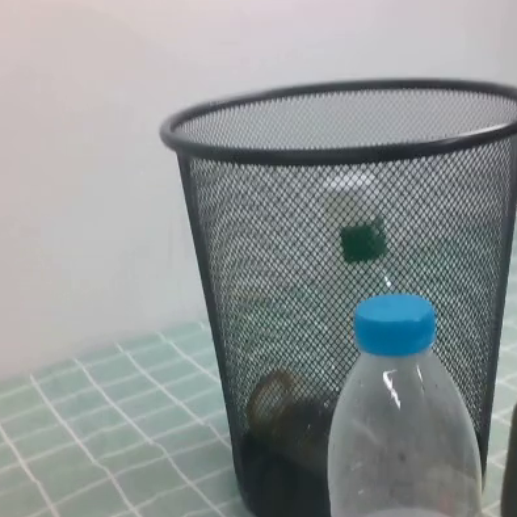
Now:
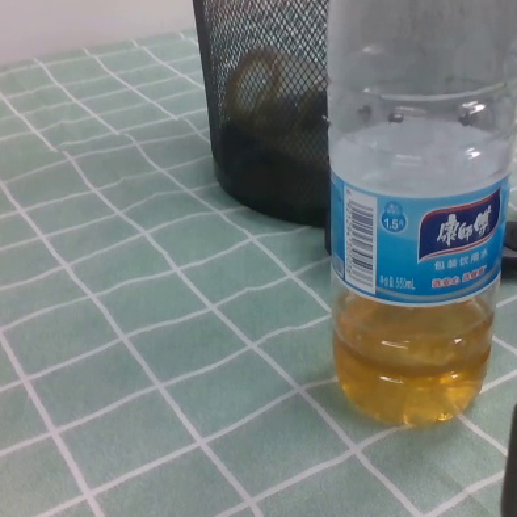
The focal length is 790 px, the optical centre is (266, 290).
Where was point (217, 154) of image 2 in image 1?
[239, 474]
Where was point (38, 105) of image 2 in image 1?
[80, 411]
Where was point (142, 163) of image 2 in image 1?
[173, 476]
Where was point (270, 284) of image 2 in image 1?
out of view
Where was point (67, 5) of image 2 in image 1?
[103, 310]
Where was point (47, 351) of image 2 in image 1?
out of view
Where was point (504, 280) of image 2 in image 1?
out of view
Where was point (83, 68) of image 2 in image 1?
[117, 367]
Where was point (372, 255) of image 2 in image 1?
out of view
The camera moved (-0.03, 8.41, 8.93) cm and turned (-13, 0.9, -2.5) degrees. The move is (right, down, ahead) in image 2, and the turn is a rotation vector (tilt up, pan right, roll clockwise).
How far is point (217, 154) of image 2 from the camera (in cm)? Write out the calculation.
Match in image 1: (239, 474)
Lens distortion: small
With the camera's turn undone = (239, 474) rotated by (13, -0.9, 2.5) degrees = (223, 290)
Disparity in y = 290 − 154 = 136 px
Pixels from centre = 290 − 290 = 0 px
Depth = (focal length × move down − pixels from centre × move ahead) / disparity = (790 × 8.41 − 0 × 8.93) / 136 = (6643.9 − 0) / 136 = 6643.9 / 136 = 48.9 cm
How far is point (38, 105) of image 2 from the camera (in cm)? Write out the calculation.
Match in image 1: (80, 411)
Lens distortion: small
With the camera's turn undone = (80, 411) rotated by (13, -0.9, 2.5) degrees = (67, 222)
Disparity in y = 222 − 105 = 117 px
Pixels from centre = 222 − 290 = -68 px
Depth = (focal length × move down − pixels from centre × move ahead) / disparity = (790 × 8.41 − (-68) × 8.93) / 117 = (6643.9 − (-607.24)) / 117 = 7251.14 / 117 = 62.0 cm
